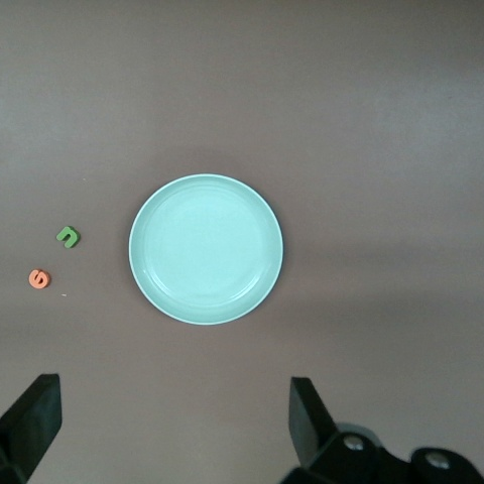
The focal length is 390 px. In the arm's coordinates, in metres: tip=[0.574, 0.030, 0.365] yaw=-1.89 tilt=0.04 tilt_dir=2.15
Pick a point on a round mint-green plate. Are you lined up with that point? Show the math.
Round mint-green plate: pixel (205, 236)
Where the gripper would land: (200, 247)
Error right in the picture ≈ 0.007 m
Error up in the picture ≈ 0.015 m
Picture right, in the arm's axes = (cos(yaw), sin(yaw)) = (cos(-1.89), sin(-1.89)) = (-0.314, -0.949)
Picture up, in the arm's axes = (-sin(yaw), cos(yaw)) = (0.949, -0.314)
Move = error right × picture right + error up × picture up = 0.007 × (-0.314, -0.949) + 0.015 × (0.949, -0.314) = (0.012, -0.011) m
Goal = tip + move = (0.574, 0.030) + (0.012, -0.011) = (0.586, 0.019) m
Distance to move = √(0.012² + (-0.011)²) = 0.016 m
Lined up (within 0.02 m)? 0.016 < 0.02, so yes
